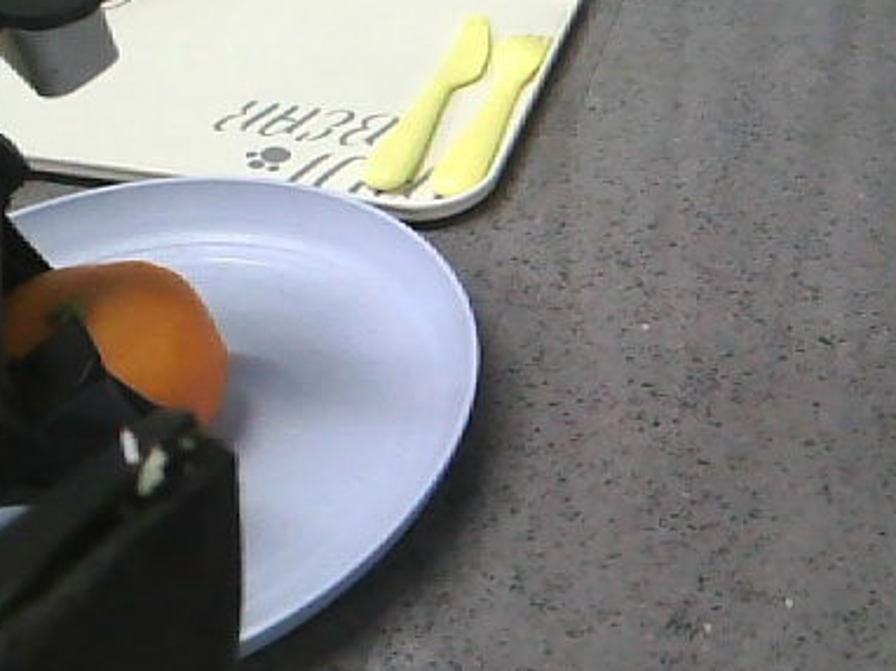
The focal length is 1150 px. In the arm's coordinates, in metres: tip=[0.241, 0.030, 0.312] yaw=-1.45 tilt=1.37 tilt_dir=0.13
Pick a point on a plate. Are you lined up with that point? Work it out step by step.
Plate: at (353, 313)
Going straight down, the gripper lands: below the image
Offset right in the image: about -0.093 m
Offset up in the image: about 0.253 m
Image right, in the arm's axes = (cos(yaw), sin(yaw)) = (cos(-1.45), sin(-1.45)) = (0.121, -0.993)
Image up, in the arm's axes = (-sin(yaw), cos(yaw)) = (0.993, 0.121)
Move = offset right * image right + offset up * image up = -0.093 * (0.121, -0.993) + 0.253 * (0.993, 0.121) = (0.240, 0.123) m
Target = tip + move = (0.241, 0.030) + (0.240, 0.123) = (0.481, 0.153) m
Distance to move = sqrt(0.240^2 + 0.123^2) = 0.270 m
Lined up (within 0.02 m)? 0.270 >= 0.02, so no
